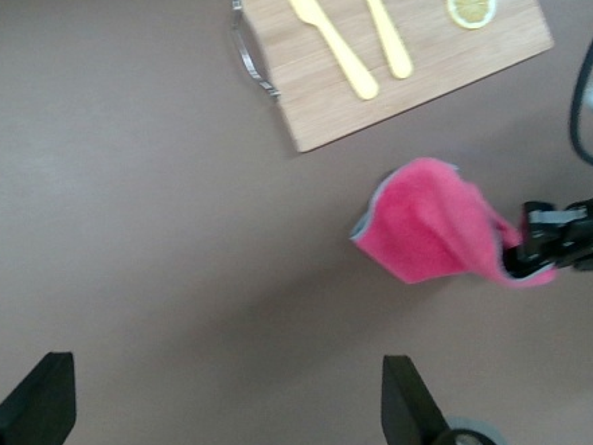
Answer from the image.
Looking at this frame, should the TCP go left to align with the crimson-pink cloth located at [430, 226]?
No
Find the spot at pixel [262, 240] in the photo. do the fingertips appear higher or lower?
Lower
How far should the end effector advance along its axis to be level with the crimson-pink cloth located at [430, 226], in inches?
13.8 in
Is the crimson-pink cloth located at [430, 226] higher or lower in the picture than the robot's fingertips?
Higher
